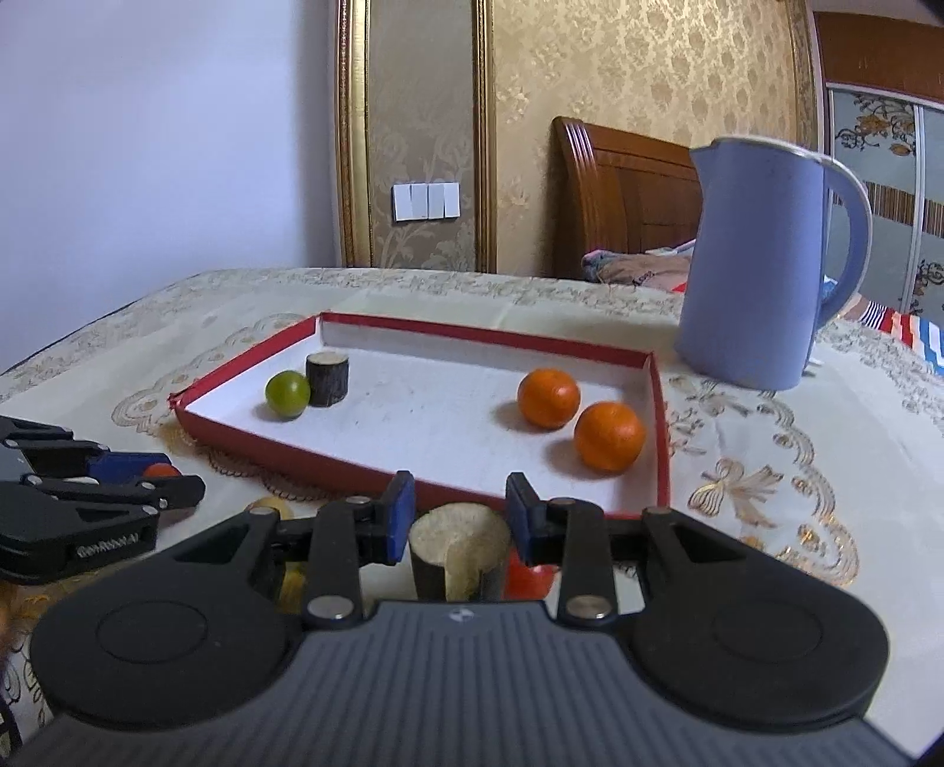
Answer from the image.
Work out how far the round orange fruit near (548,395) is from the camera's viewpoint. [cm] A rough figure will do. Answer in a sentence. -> The depth of the round orange fruit near (548,395) is 29 centimetres.
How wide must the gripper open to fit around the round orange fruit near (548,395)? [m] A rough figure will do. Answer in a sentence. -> The real-world width of the round orange fruit near (548,395) is close to 0.04 metres.
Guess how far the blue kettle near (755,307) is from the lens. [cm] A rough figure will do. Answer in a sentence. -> The range from the camera to the blue kettle near (755,307) is 33 centimetres.
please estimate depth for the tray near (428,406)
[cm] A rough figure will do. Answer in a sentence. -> Along the camera's viewing axis, the tray near (428,406) is 33 centimetres out.
